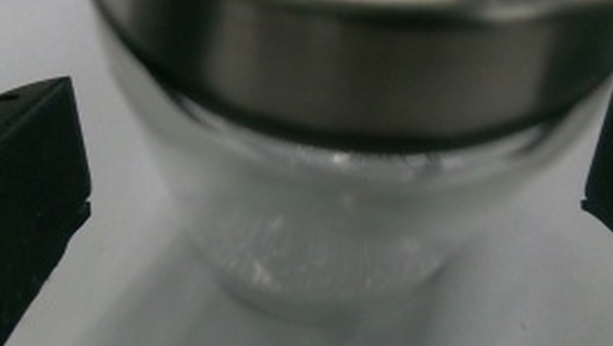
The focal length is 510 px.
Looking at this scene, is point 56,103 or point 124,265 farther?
point 124,265

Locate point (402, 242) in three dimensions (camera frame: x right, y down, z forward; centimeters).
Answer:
(2.5, 1.8, 13.4)

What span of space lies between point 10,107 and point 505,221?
0.400 ft

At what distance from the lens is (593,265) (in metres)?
0.136

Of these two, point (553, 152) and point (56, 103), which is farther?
point (553, 152)

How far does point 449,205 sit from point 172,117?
0.084 meters

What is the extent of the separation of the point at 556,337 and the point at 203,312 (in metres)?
0.088

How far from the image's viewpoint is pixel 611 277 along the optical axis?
13.5cm

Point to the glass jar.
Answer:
(326, 203)

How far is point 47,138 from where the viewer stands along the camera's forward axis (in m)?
0.076

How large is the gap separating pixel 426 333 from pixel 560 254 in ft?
0.145

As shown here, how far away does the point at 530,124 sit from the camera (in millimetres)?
157

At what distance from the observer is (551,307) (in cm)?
13.1

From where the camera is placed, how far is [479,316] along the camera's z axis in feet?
0.423

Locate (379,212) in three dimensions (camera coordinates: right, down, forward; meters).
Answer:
(0.019, 0.010, 0.129)

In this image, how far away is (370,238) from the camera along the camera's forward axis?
127mm

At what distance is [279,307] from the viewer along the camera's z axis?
12.8cm
